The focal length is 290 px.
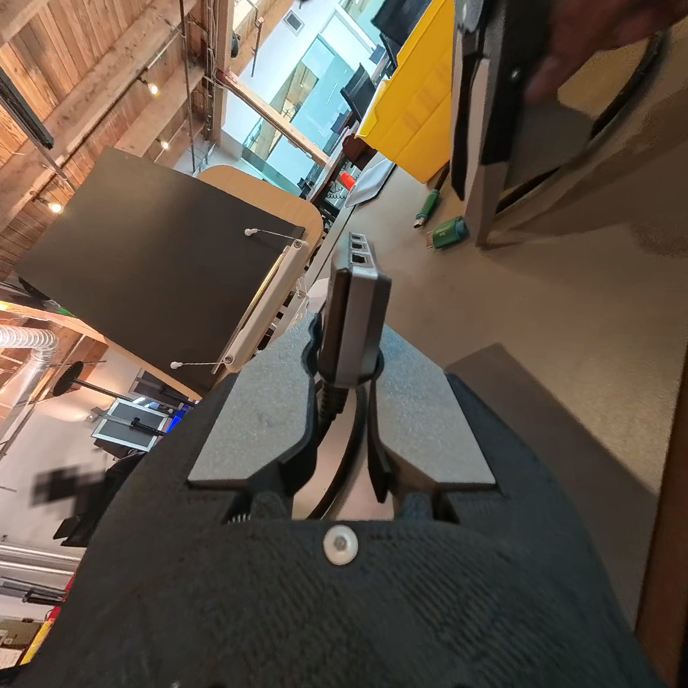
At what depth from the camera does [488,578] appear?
0.046 meters

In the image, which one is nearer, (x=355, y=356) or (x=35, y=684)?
(x=35, y=684)

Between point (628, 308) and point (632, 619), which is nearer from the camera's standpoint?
point (632, 619)

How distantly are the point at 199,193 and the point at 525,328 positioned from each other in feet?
1.699

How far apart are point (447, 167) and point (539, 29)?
232mm

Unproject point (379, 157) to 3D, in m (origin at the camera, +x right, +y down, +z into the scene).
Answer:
(0.093, -0.485, 0.752)

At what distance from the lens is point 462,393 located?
8.7 cm

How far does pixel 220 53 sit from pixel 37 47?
9.565ft

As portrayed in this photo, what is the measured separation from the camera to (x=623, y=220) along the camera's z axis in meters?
0.131

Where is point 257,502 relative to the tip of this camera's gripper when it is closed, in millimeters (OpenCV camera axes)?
(-17, 47, -94)

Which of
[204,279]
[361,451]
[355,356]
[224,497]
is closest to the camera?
[224,497]

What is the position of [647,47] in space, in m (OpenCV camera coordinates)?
(0.170, -0.166, 0.162)

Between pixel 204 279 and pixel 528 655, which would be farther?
pixel 204 279

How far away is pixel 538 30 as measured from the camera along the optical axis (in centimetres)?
10.9

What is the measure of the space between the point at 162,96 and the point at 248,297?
6368mm

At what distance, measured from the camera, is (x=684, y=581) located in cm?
7.4

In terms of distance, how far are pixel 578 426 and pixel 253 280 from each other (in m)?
0.407

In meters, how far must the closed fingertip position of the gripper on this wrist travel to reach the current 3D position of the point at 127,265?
0.480

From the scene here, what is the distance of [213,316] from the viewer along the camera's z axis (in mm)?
423

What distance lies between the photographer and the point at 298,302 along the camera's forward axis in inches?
26.93

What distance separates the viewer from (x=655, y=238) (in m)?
0.116

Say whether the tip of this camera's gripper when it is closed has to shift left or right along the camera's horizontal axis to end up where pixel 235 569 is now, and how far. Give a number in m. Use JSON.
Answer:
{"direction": "left", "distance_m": 0.017}

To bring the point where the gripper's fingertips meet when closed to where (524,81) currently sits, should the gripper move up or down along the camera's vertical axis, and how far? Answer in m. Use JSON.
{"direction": "up", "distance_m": 0.096}

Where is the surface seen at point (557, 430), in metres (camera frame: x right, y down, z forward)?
(0.082, 0.033, 0.112)

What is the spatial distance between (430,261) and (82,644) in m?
0.273

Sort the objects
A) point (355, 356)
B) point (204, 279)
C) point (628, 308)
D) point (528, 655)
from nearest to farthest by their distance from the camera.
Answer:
point (528, 655) < point (355, 356) < point (628, 308) < point (204, 279)

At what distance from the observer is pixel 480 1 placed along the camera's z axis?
0.394 ft
